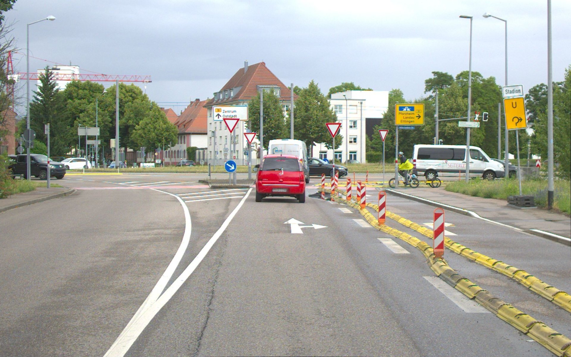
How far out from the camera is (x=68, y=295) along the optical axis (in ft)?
37.2

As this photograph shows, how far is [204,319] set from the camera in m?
9.44

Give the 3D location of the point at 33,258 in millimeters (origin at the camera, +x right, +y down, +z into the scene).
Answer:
(-3875, 1281, 15796)

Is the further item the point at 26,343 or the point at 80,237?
the point at 80,237

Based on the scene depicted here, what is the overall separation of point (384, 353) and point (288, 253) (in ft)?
25.7

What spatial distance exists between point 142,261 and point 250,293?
13.6ft

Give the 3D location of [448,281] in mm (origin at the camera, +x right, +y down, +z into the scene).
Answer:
(2012, 1299, 12452)

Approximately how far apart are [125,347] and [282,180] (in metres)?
25.7

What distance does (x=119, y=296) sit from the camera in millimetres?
11096

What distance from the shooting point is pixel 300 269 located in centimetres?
1366

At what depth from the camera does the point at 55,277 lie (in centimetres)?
1308

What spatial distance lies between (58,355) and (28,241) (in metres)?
11.6

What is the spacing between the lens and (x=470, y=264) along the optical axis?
47.7 ft

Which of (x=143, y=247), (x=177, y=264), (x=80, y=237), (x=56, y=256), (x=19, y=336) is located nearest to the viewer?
(x=19, y=336)

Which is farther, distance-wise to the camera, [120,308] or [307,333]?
[120,308]

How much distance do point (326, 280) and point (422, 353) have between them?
4.66m

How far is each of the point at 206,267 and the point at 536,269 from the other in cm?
454

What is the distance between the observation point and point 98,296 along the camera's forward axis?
439 inches

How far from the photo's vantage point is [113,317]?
378 inches

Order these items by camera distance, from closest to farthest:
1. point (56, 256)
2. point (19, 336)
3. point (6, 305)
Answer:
point (19, 336) → point (6, 305) → point (56, 256)

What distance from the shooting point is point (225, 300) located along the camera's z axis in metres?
10.6

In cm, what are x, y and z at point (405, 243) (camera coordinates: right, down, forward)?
(215, 120, 1804)

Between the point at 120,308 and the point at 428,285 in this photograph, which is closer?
the point at 120,308
